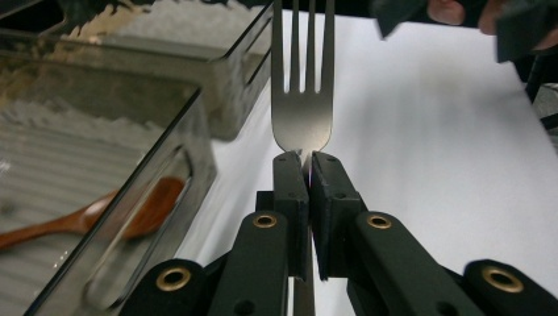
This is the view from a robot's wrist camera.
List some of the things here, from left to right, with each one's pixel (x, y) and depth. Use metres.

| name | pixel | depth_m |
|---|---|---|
| clear plastic bin | [71, 137] | 0.246 |
| brown wooden spoon | [162, 199] | 0.182 |
| clear plastic bin | [216, 46] | 0.354 |

